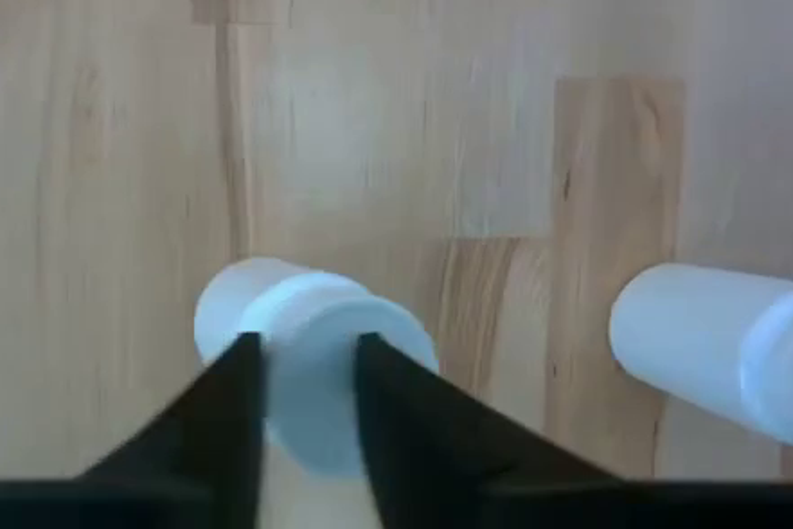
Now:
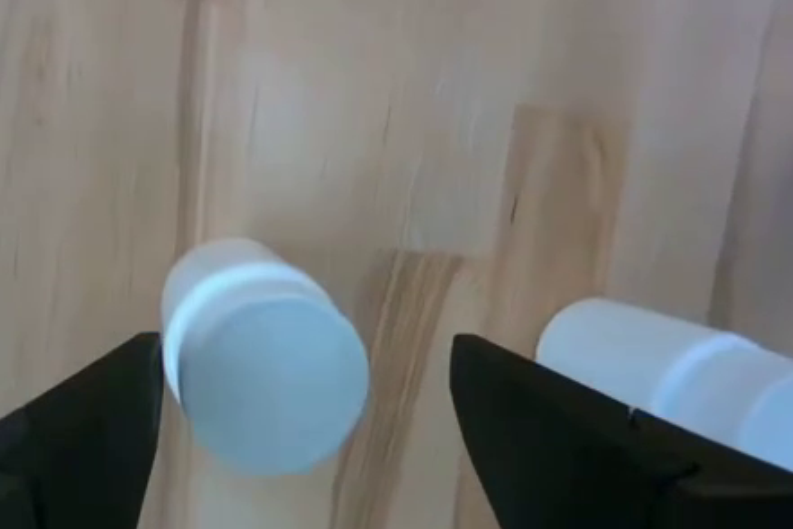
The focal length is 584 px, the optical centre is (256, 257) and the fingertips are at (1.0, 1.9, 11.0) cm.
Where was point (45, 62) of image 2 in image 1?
[92, 101]
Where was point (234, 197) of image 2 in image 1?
[281, 206]
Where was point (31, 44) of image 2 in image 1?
[77, 85]
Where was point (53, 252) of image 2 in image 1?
[116, 278]
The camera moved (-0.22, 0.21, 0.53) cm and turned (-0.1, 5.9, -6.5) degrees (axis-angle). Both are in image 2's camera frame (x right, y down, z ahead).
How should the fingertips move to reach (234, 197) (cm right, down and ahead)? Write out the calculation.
Same point in image 1: (281, 206)
Lens distortion: small
Corrected for the turn = (281, 206) rotated by (0.1, -5.9, 6.5) degrees = (227, 205)
Disparity in y = 205 - 197 = 8 px, too small to triangulate
Estimated depth ~ 17.2 cm
Right of the camera = (x - centre x) * depth / focal length = (234 - 256) * 17.2 / 584 = -0.6 cm
Down from the camera = (y - centre y) * depth / focal length = (197 - 257) * 17.2 / 584 = -1.8 cm
From the fingertips = (right, down, depth) - fingertips = (-0.6, -1.8, 17.2) - (1.0, 1.9, 11.0) = (-1.6, -3.7, 6.2) cm
If I closed now, would that point be between the fingertips? no
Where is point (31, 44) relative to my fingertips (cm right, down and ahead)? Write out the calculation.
Same point in image 1: (77, 85)
Lens distortion: small, but there's too little parallax to triangulate reliably
Estimated depth ~ 15.6 cm
Right of the camera = (x - centre x) * depth / focal length = (31 - 256) * 15.6 / 584 = -6.0 cm
Down from the camera = (y - centre y) * depth / focal length = (44 - 257) * 15.6 / 584 = -5.7 cm
From the fingertips = (right, down, depth) - fingertips = (-6.0, -5.7, 15.6) - (1.0, 1.9, 11.0) = (-7.0, -7.6, 4.6) cm
If I closed now, would that point be between the fingertips? no
